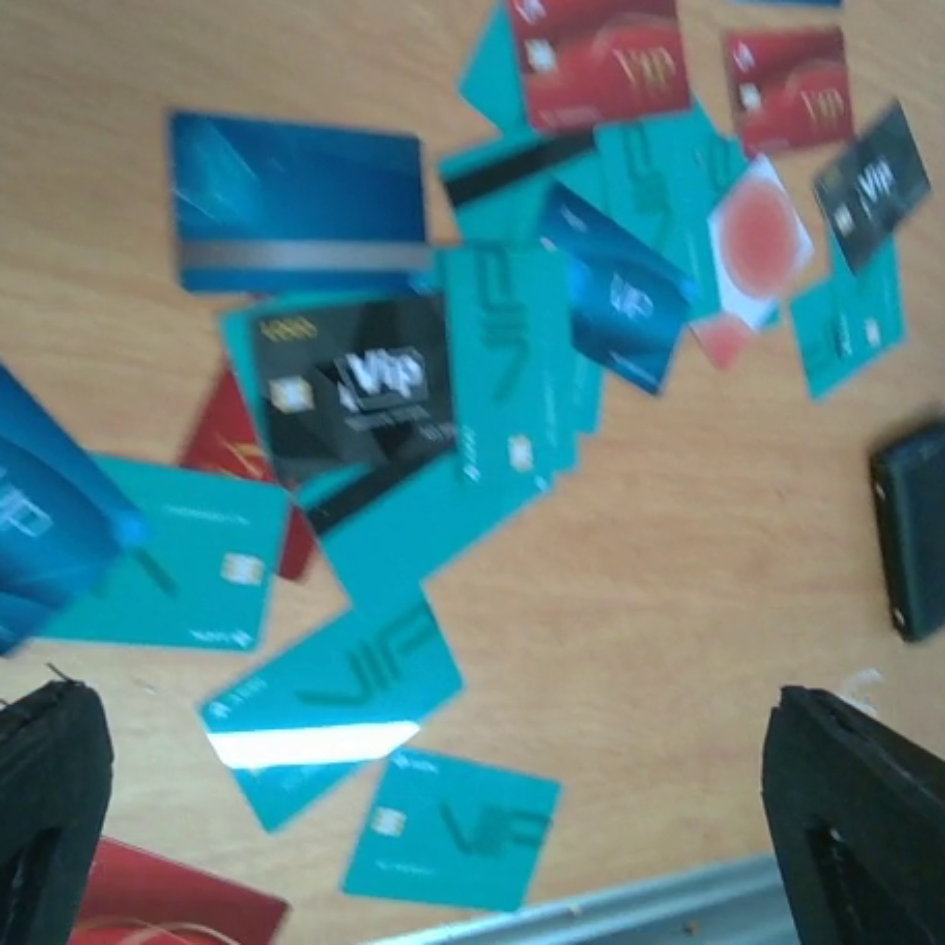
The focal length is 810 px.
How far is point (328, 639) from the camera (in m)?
0.271
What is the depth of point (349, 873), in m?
0.281
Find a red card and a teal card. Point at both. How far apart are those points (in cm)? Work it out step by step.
Red card: pixel (599, 54), depth ≈ 31.1 cm
Teal card: pixel (459, 829), depth ≈ 30.3 cm
Offset in the image plane ≈ 30.0 cm
Depth offset = 31.1 − 30.3 = 0.8 cm
Straight-line distance = √(offset in the image plane² + depth offset²) = √(30.0² + 0.8²) = 30.0 cm
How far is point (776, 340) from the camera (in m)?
0.374
